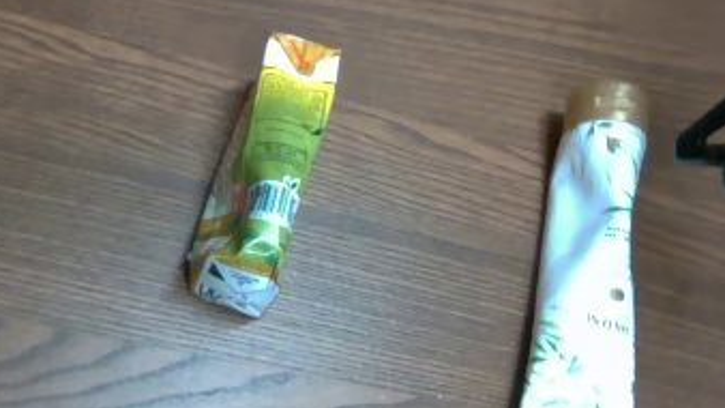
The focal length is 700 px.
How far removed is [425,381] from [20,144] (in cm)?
24.2

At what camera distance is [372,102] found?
424 millimetres

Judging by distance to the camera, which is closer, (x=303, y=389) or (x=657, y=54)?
(x=303, y=389)

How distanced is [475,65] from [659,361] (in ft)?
0.703

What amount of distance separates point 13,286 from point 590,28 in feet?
1.348

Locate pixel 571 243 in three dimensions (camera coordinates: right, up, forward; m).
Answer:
(0.119, -0.023, 0.410)

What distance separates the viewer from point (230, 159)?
356 mm

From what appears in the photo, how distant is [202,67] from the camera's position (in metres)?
0.392

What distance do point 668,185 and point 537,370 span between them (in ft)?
0.591

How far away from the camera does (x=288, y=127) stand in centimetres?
33.0

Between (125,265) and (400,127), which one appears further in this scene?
(400,127)

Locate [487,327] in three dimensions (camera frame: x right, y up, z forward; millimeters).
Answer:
(69, -70, 395)

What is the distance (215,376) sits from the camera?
331 mm

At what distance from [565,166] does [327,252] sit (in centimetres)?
15.9

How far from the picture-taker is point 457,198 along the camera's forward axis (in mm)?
420

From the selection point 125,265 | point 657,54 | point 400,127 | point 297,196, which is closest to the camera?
point 297,196

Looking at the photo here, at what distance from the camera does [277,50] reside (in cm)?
35.4

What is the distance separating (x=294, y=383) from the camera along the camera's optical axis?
0.344m

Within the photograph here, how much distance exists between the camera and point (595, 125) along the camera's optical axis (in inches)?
16.84

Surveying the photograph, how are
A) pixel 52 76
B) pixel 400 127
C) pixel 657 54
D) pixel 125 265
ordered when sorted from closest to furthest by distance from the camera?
1. pixel 125 265
2. pixel 52 76
3. pixel 400 127
4. pixel 657 54

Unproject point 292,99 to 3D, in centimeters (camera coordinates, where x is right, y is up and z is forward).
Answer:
(-3.5, 5.0, 34.1)

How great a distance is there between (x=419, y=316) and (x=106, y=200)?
177 mm

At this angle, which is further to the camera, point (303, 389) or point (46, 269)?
point (303, 389)
